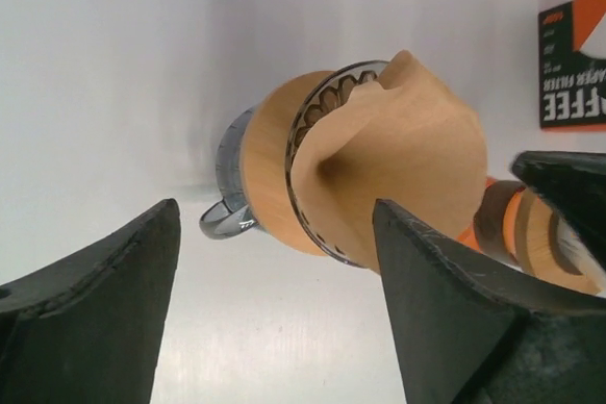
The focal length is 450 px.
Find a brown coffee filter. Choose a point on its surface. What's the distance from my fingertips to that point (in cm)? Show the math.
Where the fingertips would meet: at (276, 209), depth ≈ 14.9 cm
Brown coffee filter: at (394, 148), depth ≈ 26.6 cm
Ahead = object depth - fingertip depth = 26.6 - 14.9 = 11.7 cm
Right of the fingertips ≈ 6.8 cm
Down from the fingertips ≈ -2.2 cm
Distance = √(ahead² + right² + down²) = √(11.7² + 6.8² + (-2.2)²) = 13.7 cm
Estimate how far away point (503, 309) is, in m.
0.063
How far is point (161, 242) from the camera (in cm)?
12.4
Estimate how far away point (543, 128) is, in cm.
49.2
